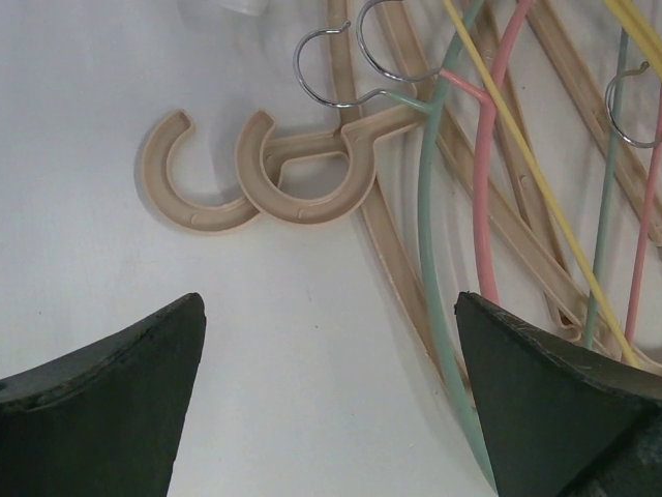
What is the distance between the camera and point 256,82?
27.0 centimetres
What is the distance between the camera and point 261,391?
24.1 centimetres
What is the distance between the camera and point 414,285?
25.1 centimetres
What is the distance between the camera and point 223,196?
25.6 centimetres
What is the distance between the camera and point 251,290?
25.0 centimetres
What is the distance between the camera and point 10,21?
26.6 centimetres
